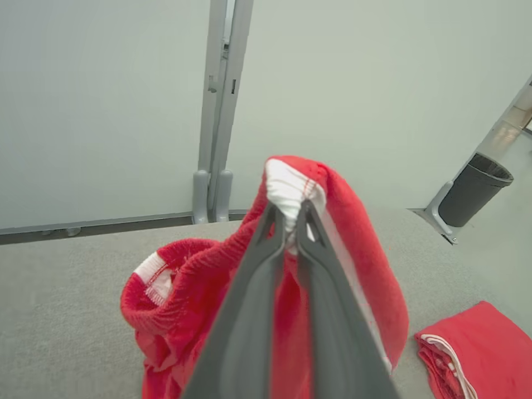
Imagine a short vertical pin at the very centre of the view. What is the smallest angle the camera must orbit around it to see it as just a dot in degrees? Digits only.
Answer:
54
